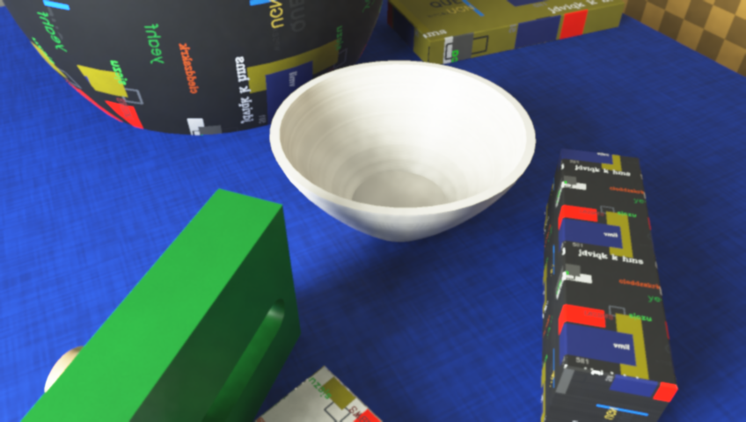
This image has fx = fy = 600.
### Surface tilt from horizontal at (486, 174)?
54°

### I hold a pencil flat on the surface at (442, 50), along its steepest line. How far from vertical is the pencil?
0°

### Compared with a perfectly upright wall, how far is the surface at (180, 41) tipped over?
5°

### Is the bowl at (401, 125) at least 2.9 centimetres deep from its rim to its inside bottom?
yes

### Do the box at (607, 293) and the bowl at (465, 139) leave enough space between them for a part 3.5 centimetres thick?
no

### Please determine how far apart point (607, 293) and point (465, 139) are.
13.3 centimetres

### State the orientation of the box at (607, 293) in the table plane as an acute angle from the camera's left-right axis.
78°

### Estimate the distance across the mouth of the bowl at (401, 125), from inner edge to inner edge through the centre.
12.2 centimetres

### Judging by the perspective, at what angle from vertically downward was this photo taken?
47°

